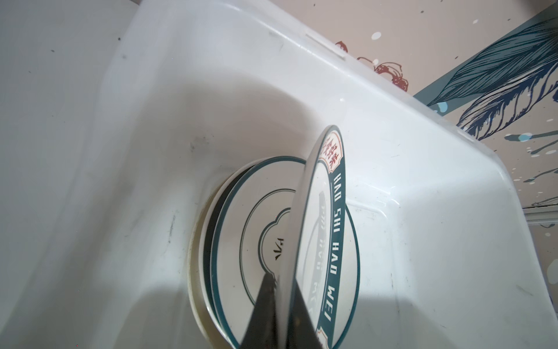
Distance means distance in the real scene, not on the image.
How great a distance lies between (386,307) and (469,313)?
0.10 m

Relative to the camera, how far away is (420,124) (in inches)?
7.91

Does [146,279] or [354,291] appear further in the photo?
[354,291]

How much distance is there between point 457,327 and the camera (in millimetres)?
261

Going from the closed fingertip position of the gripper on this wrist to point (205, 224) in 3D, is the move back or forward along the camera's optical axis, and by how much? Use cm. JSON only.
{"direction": "forward", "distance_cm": 6.8}

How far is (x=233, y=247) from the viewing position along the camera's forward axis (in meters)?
0.16

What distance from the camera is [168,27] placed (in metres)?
0.10

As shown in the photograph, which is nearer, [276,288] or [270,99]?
[276,288]

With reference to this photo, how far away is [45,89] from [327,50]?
0.848 ft

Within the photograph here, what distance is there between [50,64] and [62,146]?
3.24 inches

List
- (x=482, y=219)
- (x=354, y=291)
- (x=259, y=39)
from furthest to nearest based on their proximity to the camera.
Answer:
(x=482, y=219) → (x=354, y=291) → (x=259, y=39)

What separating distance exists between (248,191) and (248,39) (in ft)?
0.36

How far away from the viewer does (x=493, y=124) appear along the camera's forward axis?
362 millimetres

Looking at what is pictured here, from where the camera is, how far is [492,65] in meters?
0.27

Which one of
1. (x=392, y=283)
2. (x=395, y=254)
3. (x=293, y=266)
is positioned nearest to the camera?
(x=293, y=266)

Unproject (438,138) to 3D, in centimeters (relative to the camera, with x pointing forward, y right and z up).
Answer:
(21.7, 17.8, 3.3)

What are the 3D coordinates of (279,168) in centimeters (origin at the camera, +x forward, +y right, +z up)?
(20.1, 0.2, 0.2)

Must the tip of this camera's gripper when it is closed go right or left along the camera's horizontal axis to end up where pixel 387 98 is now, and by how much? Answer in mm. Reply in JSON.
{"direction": "right", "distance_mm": 99}

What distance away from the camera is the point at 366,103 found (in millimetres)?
182

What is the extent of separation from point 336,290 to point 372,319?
162 millimetres

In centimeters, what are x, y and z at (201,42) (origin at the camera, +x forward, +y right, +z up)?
(13.1, -5.1, 8.0)

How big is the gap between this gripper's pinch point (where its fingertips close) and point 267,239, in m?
0.09

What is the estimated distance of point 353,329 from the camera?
0.25 metres

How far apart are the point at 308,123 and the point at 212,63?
0.11m

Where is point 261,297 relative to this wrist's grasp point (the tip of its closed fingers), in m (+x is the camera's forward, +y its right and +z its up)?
(-0.018, -0.005, 0.005)

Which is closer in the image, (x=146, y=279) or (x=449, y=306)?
(x=146, y=279)

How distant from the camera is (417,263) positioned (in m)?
0.32
